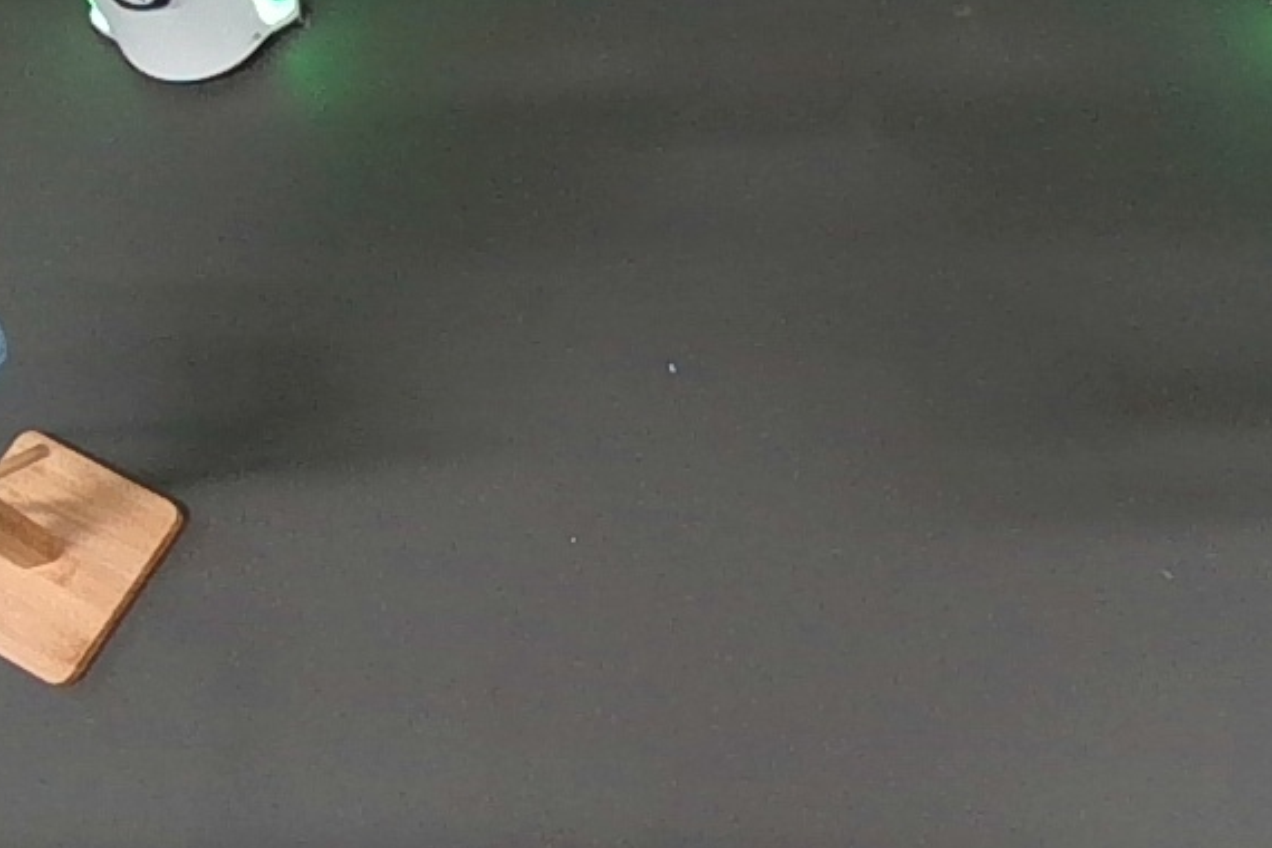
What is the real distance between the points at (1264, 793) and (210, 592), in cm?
78.3
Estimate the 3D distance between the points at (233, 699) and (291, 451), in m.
0.20
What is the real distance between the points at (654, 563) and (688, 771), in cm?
15.8
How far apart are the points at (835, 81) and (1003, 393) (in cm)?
31.1
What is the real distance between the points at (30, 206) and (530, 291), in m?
0.44
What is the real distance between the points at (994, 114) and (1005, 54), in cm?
6.0
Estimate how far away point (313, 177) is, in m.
1.23
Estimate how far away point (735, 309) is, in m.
1.17
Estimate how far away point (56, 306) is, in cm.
119.4
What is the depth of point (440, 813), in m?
1.04
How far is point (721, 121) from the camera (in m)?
1.21
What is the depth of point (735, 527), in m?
1.11
